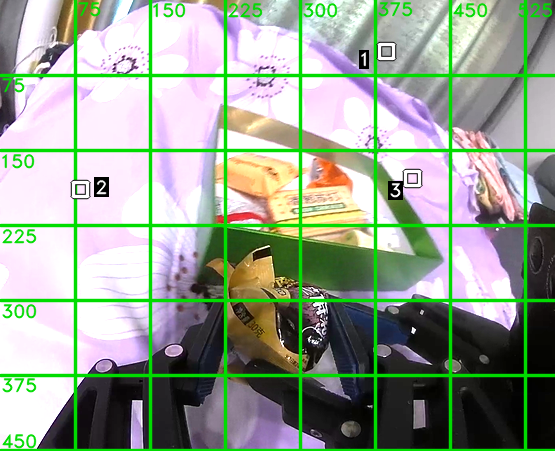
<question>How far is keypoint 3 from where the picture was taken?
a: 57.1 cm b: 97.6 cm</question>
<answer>a</answer>
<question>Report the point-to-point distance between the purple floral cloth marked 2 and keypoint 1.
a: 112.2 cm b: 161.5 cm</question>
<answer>a</answer>
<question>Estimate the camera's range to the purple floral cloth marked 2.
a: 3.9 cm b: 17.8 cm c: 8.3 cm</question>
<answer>b</answer>
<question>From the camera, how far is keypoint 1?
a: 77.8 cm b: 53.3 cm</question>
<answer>a</answer>
